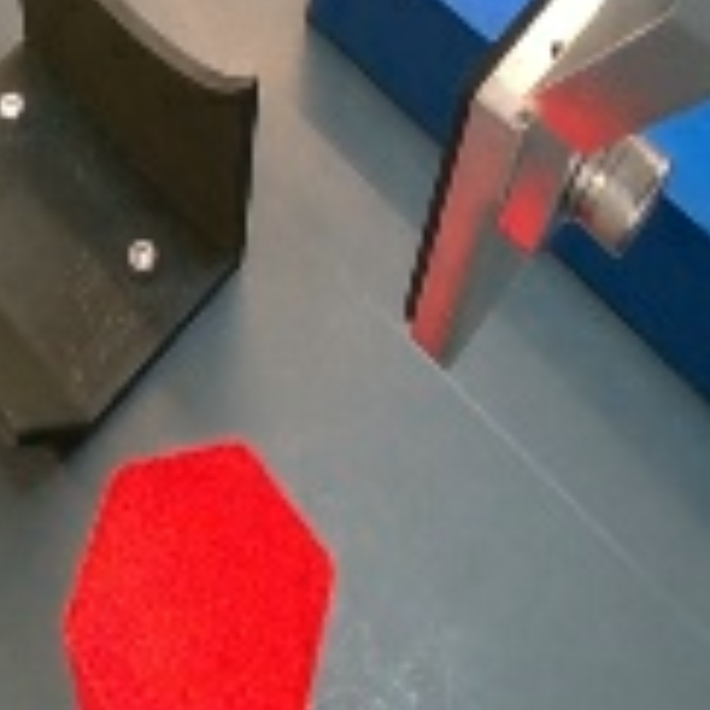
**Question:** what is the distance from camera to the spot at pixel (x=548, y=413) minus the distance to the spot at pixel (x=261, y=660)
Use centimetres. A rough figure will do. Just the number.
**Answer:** 20

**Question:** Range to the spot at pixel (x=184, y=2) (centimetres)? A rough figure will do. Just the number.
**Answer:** 39

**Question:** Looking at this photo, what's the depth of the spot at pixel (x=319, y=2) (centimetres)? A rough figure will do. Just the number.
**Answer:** 38

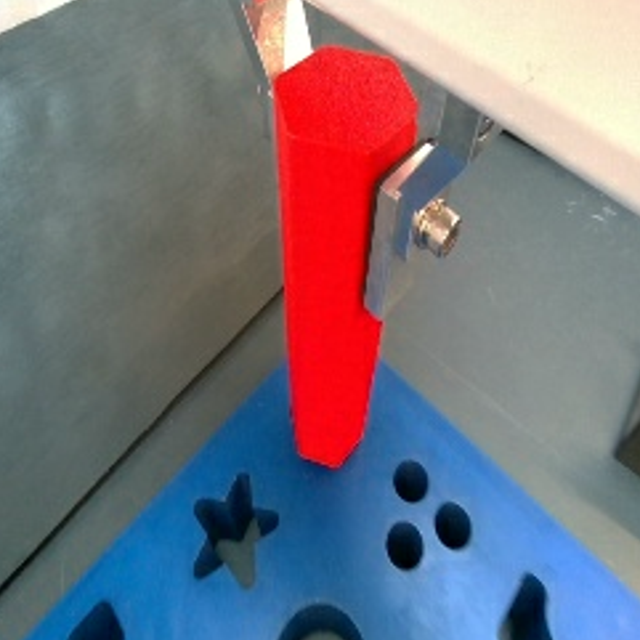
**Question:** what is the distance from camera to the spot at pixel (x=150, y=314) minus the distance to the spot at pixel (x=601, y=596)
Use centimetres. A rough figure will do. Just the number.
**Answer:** 10

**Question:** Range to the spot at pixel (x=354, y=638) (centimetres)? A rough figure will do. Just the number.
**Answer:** 20

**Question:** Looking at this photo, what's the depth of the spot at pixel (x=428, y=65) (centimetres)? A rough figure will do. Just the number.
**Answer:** 8

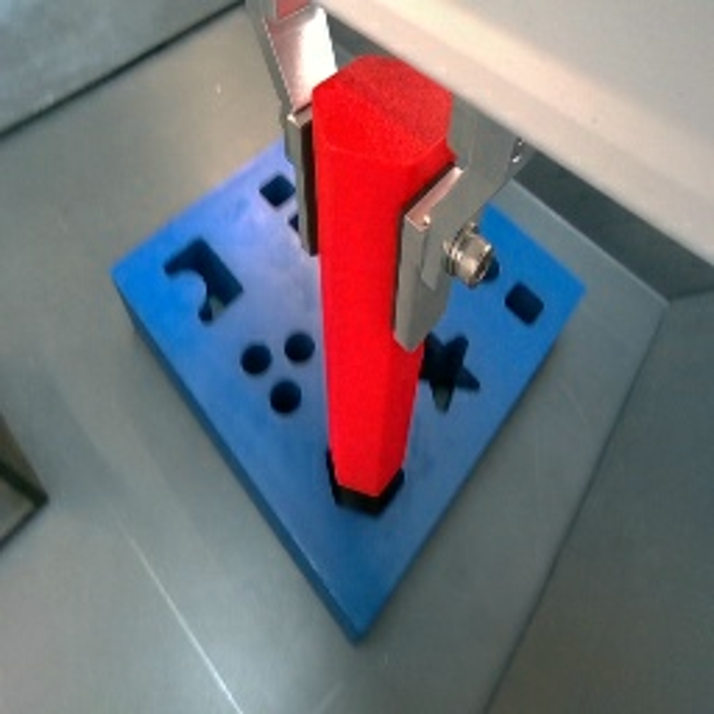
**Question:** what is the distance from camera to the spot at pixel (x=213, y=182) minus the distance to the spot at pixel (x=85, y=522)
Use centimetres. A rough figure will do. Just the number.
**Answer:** 12

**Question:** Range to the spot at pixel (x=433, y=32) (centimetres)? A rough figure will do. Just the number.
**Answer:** 8

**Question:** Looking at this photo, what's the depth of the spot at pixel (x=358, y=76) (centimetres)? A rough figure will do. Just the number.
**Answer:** 13

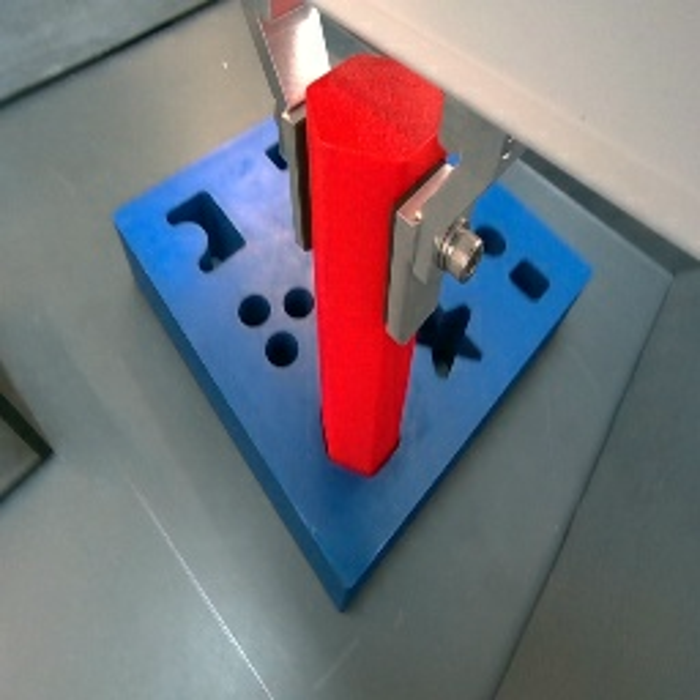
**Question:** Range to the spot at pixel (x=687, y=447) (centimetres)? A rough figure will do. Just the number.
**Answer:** 24

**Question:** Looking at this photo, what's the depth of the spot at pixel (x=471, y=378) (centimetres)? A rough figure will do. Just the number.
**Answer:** 24

